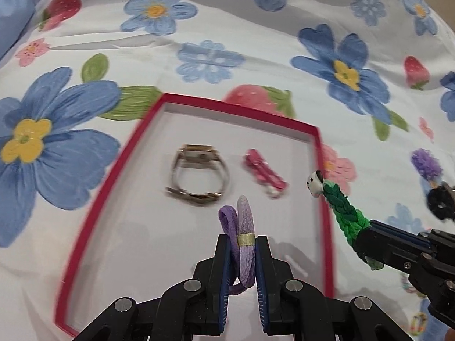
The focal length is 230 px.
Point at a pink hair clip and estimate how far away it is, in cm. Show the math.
Location: (265, 173)
Edges: (245, 154), (282, 193)
Span in the image = √((282 − 245)² + (193 − 154)²) = 54 px
Physical span ≈ 5.9 cm
Distance from the camera = focal length × physical span / span in the image = 230 × 5.9 / 54 = 25.1 cm
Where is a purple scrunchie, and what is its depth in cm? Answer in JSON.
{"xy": [425, 164], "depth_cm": 34.8}
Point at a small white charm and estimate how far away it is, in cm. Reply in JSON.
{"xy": [314, 182], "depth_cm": 15.3}
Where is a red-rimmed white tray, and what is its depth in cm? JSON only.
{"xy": [316, 149], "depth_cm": 26.9}
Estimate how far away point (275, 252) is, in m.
0.204
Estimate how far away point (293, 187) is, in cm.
25.2
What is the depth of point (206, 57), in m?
0.338
